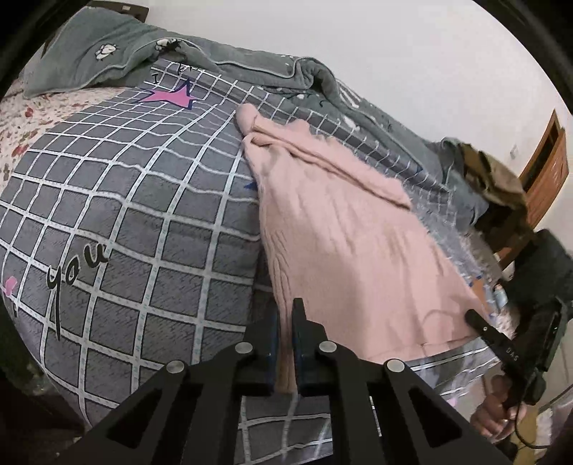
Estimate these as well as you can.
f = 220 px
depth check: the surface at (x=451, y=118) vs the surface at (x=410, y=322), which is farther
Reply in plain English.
The surface at (x=451, y=118) is further.

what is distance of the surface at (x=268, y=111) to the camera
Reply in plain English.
Looks like 46.8 centimeters.

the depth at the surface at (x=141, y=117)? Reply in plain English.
Approximately 23.1 centimeters.

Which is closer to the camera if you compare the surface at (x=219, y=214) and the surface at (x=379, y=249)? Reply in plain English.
The surface at (x=219, y=214), by the look of it.

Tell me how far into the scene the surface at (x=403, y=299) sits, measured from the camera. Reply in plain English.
21.8 centimeters.

